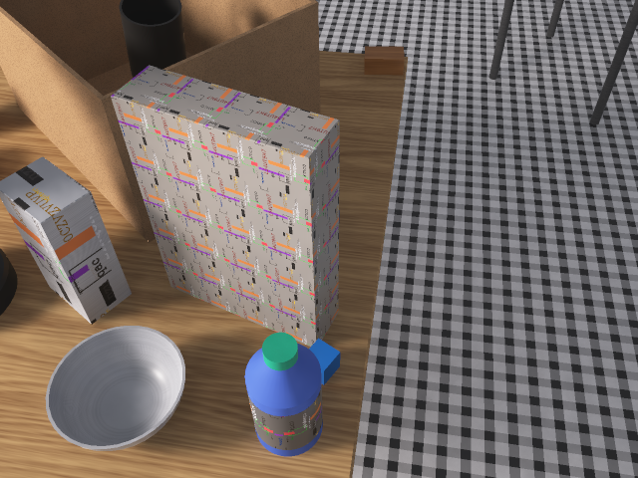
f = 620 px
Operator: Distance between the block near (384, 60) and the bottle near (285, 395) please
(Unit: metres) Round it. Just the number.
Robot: 0.67
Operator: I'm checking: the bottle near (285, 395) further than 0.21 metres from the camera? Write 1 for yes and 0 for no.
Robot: 1
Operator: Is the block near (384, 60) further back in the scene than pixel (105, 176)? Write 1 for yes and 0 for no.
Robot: 1
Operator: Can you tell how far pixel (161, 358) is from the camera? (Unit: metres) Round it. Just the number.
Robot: 0.65
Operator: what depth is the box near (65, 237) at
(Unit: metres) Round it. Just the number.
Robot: 0.62
